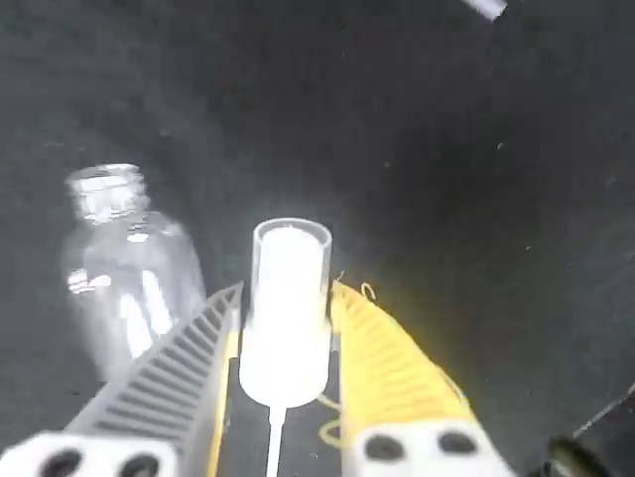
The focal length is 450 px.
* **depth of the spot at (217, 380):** 9.8 cm
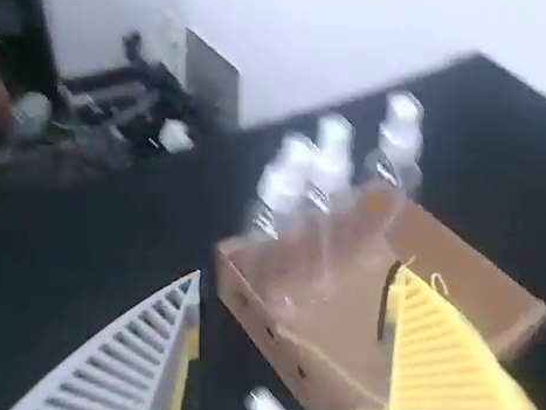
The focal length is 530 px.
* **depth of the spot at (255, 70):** 113.7 cm
